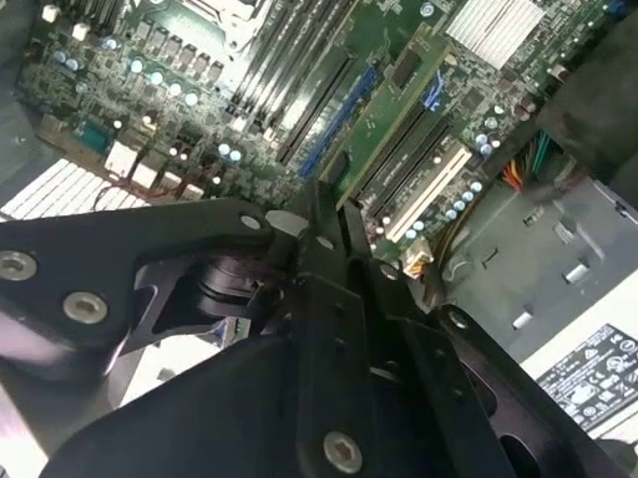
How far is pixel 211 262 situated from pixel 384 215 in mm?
280

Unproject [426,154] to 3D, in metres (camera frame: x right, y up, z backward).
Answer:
(0.075, 0.059, -0.351)

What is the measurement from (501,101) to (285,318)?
293 millimetres

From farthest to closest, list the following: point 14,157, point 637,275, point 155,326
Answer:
1. point 14,157
2. point 637,275
3. point 155,326

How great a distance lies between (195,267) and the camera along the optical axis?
0.346ft

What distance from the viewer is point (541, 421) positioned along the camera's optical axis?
0.336ft

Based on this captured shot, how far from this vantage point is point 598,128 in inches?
10.33

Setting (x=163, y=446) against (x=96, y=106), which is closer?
(x=163, y=446)

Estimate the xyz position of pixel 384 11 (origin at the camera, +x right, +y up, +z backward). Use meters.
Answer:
(0.041, 0.142, -0.309)

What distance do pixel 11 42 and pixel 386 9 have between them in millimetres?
237

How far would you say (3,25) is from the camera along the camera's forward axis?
280 millimetres

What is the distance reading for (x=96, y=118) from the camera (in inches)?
13.65

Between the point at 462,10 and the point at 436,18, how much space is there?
0.017 m

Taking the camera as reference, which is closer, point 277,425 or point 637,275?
point 277,425

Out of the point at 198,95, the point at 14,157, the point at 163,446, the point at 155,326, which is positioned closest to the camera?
the point at 163,446

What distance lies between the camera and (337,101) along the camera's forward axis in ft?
1.110

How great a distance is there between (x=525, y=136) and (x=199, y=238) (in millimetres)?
286

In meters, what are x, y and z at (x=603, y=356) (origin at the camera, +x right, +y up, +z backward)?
(0.146, -0.060, -0.259)

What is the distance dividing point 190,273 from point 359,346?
0.136 ft

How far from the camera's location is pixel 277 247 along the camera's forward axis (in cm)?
12.3

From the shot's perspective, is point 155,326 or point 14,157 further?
point 14,157

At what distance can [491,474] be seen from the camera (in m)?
0.074

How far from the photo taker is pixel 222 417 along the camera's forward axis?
2.78 inches
